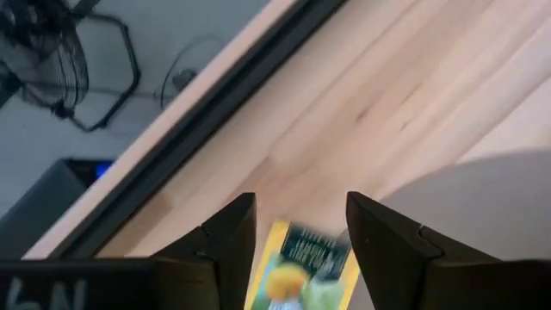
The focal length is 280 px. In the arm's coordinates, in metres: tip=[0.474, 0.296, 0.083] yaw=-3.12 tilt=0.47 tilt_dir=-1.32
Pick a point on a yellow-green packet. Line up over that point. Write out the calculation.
Yellow-green packet: pixel (301, 271)
Spot straight below the gripper: (307, 198)
Gap right in the picture ≈ -0.004 m
Gap up in the picture ≈ -0.048 m
Picture right, in the arm's axes = (cos(yaw), sin(yaw)) = (cos(-3.12), sin(-3.12)) = (-1.000, -0.022)
Picture up, in the arm's axes = (-sin(yaw), cos(yaw)) = (0.022, -1.000)
Move = gap right × picture right + gap up × picture up = -0.004 × (-1.000, -0.022) + (-0.048) × (0.022, -1.000) = (0.003, 0.048) m
Target = tip + move = (0.474, 0.296) + (0.003, 0.048) = (0.477, 0.344) m
Length of the move = √(0.003² + 0.048²) = 0.048 m
Lined up already (within 0.02 m)? 0.048 ≥ 0.02, so no
